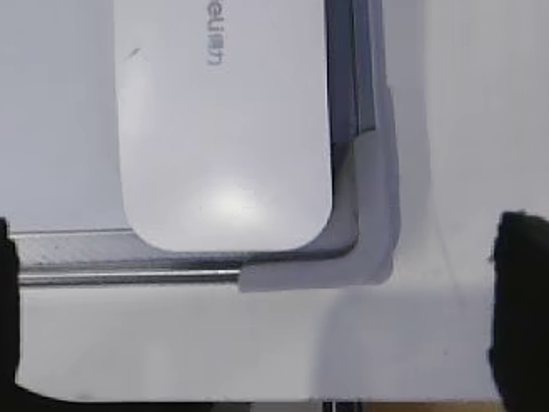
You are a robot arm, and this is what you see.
In this image, the depth of point (474, 137) is roughly 25.9 centimeters.
In terms of distance to the camera, between point (109, 387) and point (125, 50) the larger belongs to point (109, 387).
The camera sees point (481, 286) at a depth of 26.3 centimeters.
Comparing point (259, 377) and point (166, 152), the more distant object is point (259, 377).
Relative to the camera, point (518, 25) sits at a depth of 25.6 centimeters.
The actual distance between point (259, 377) and point (518, 25) is close to 13.8 centimeters.
